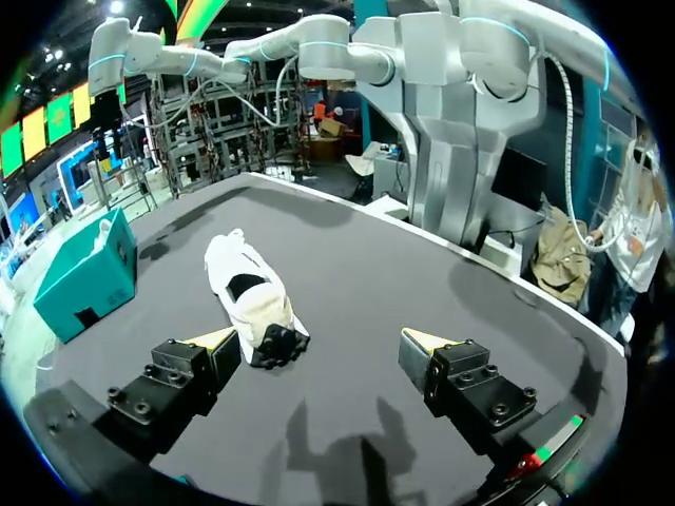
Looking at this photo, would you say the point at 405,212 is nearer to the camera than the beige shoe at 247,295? No
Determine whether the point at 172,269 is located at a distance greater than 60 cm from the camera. No
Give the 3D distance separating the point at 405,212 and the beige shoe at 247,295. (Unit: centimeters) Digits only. 103.2
